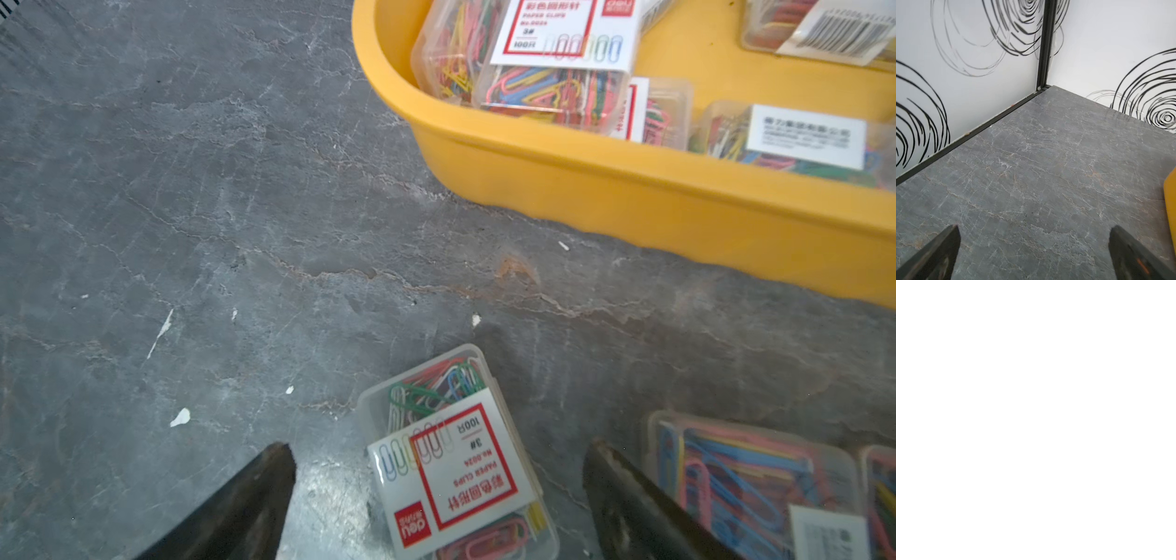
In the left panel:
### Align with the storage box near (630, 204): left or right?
Right.

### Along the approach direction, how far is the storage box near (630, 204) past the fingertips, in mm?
38 mm.

